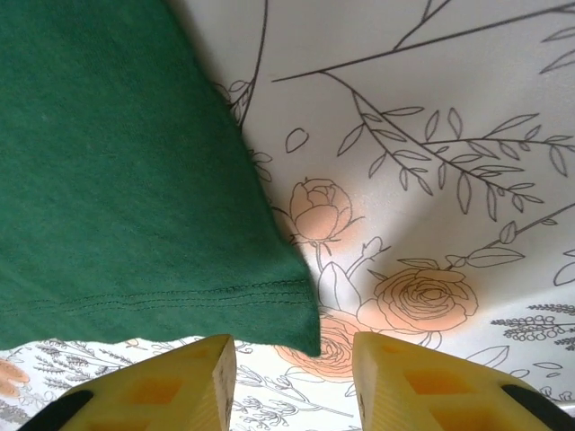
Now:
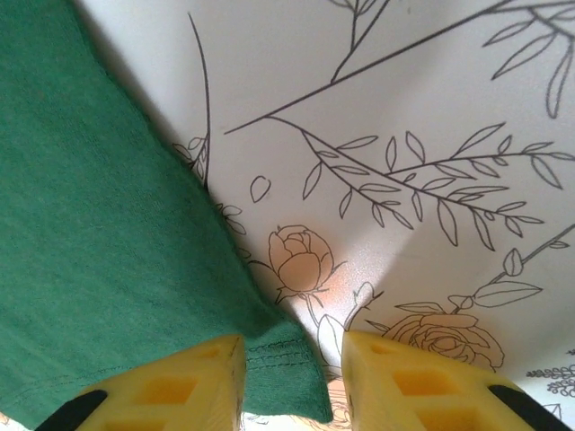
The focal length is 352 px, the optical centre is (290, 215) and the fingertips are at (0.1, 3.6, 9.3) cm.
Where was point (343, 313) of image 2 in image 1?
[348, 262]
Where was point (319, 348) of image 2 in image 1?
[317, 290]
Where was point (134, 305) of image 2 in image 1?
[137, 236]
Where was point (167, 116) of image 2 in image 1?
[214, 52]
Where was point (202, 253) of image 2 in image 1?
[224, 193]
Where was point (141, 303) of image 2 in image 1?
[146, 234]
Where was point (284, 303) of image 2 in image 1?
[295, 248]
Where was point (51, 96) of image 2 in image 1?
[78, 5]
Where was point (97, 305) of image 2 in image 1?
[94, 233]
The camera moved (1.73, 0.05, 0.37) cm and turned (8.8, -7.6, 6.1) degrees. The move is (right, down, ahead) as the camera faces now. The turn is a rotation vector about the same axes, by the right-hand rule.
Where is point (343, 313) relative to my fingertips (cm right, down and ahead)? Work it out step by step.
Same point in image 1: (348, 262)
Lens distortion: small
With the camera's turn undone = (348, 262) rotated by (-8.8, 7.6, -6.1) degrees = (408, 312)
Shift in x = 408 − 343 = 65 px
Pixels from centre = 408 − 290 = 118 px
Depth = (focal length × move right − pixels from centre × move ahead) ÷ shift = (352 × 1.73 − 118 × 0.37) ÷ 65 = (608.96 − 43.66) ÷ 65 = 565.3 ÷ 65 = 8.7 cm
Right of the camera = (x − centre x) × depth ÷ focal length = (343 − 290) × 8.7 ÷ 352 = 1.3 cm
Down from the camera = (y − centre y) × depth ÷ focal length = (313 − 215) × 8.7 ÷ 352 = 2.4 cm
Offset = (right, down, depth) − fingertips = (1.3, 2.4, 8.7) − (0.1, 3.6, 9.3) = (1.2, -1.2, -0.6) cm
If I closed now, would that point be between the fingertips? maybe
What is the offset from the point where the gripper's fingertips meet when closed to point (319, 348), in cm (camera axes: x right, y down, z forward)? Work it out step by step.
Same point in image 1: (317, 290)
Lens distortion: small
With the camera's turn undone = (317, 290) rotated by (-8.8, 7.6, -6.1) degrees = (379, 345)
Shift in x = 379 − 319 = 60 px
Pixels from centre = 379 − 290 = 89 px
Depth = (focal length × move right − pixels from centre × move ahead) ÷ shift = (352 × 1.73 − 89 × 0.37) ÷ 60 = (608.96 − 32.93) ÷ 60 = 576.03 ÷ 60 = 9.6 cm
Right of the camera = (x − centre x) × depth ÷ focal length = (319 − 290) × 9.6 ÷ 352 = 0.8 cm
Down from the camera = (y − centre y) × depth ÷ focal length = (348 − 215) × 9.6 ÷ 352 = 3.6 cm
Offset = (right, down, depth) − fingertips = (0.8, 3.6, 9.6) − (0.1, 3.6, 9.3) = (0.7, 0.0, 0.3) cm
If I closed now, would that point be between the fingertips? yes
